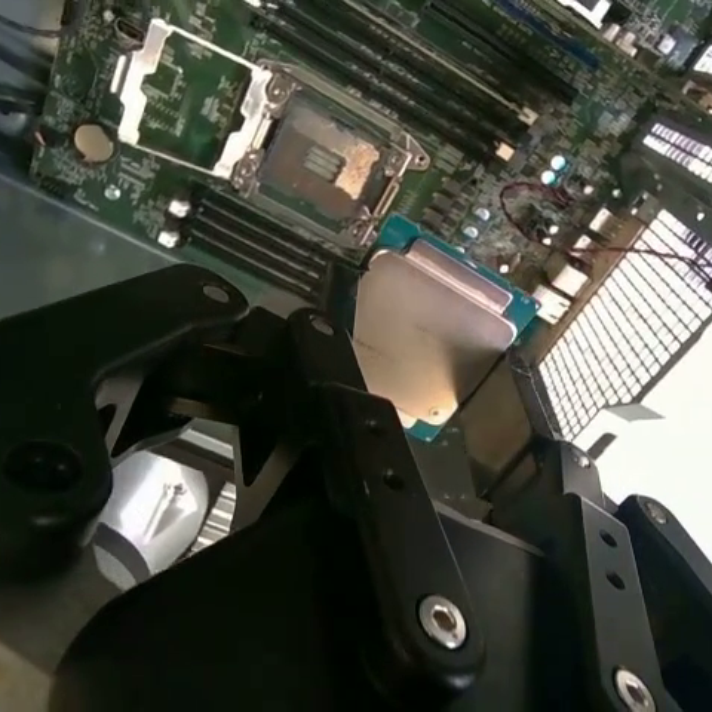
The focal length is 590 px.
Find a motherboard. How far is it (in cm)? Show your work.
Location: (248, 134)
Endpoints: (36, 150), (625, 150)
Apparent size = 625 - 36 = 589 px
Physical size ~ 32.9 cm
Distance from the camera = focal length * physical size / apparent size = 590 * 32.9 / 589 = 33.0 cm
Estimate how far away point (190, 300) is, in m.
0.10
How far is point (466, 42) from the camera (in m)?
0.29
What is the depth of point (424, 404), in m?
0.16
